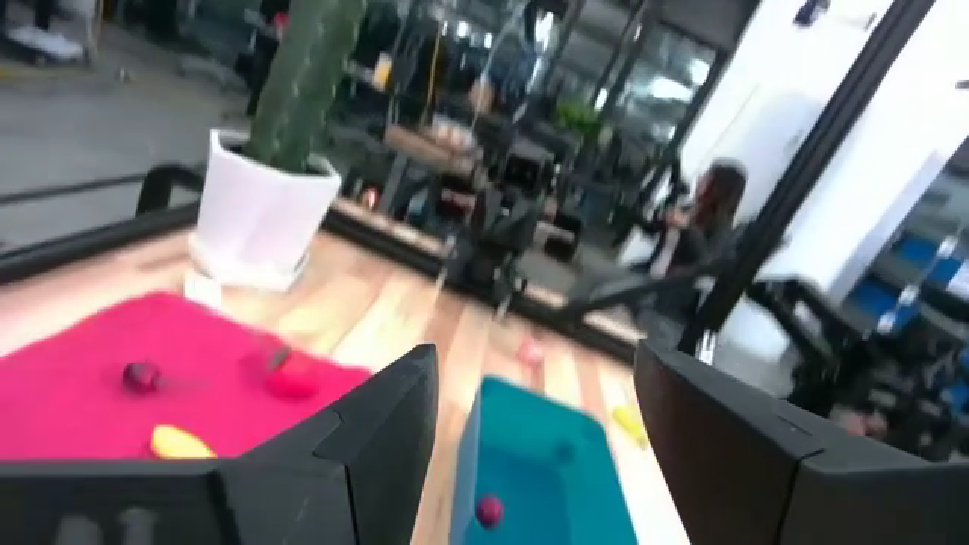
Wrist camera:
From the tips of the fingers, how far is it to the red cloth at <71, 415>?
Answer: about 36.0 centimeters
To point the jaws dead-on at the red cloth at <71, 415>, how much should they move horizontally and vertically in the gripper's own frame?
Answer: left by 28.5 centimeters and down by 13.9 centimeters
